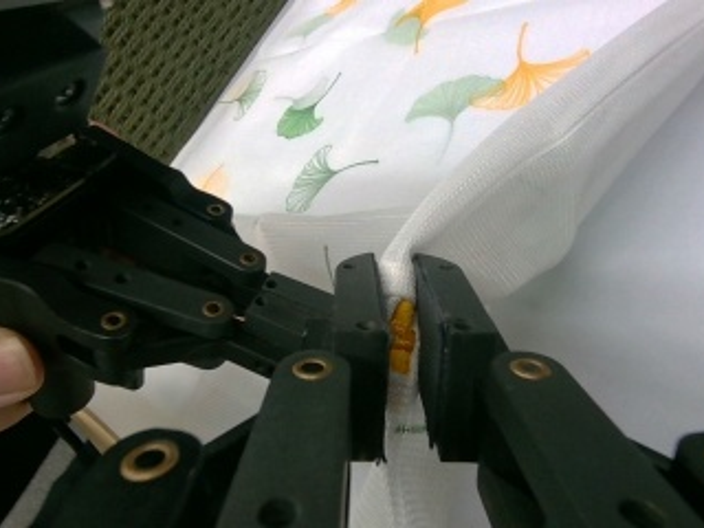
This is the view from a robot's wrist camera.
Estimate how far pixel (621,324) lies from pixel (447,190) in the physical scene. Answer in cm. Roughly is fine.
Roughly 8 cm
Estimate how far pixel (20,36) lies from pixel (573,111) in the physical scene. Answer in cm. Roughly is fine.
Roughly 14 cm
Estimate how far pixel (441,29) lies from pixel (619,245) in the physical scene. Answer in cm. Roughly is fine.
Roughly 20 cm
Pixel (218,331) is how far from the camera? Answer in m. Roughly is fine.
Roughly 0.12 m
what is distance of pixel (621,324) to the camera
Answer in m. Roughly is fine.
Roughly 0.15 m
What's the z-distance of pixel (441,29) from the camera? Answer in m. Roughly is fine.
Roughly 0.30 m
